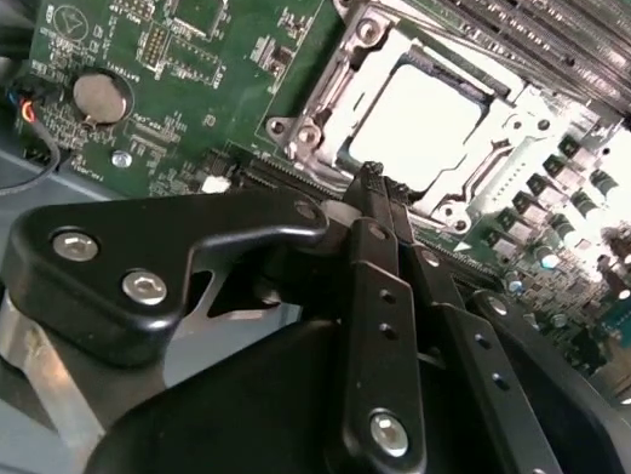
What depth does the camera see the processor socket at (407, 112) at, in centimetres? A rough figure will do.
The z-distance from the camera to the processor socket at (407, 112) is 18 centimetres.
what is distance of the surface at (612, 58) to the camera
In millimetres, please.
The z-distance from the camera to the surface at (612, 58) is 175 millimetres.
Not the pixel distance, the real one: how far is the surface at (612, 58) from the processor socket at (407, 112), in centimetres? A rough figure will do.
The distance separating the surface at (612, 58) and the processor socket at (407, 112) is roughly 8 centimetres.
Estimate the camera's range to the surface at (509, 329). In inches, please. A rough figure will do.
The distance between the lens and the surface at (509, 329) is 4 inches.
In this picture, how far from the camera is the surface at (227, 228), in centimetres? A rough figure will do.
Along the camera's viewing axis, the surface at (227, 228) is 10 centimetres out.
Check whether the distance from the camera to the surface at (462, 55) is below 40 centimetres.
Yes
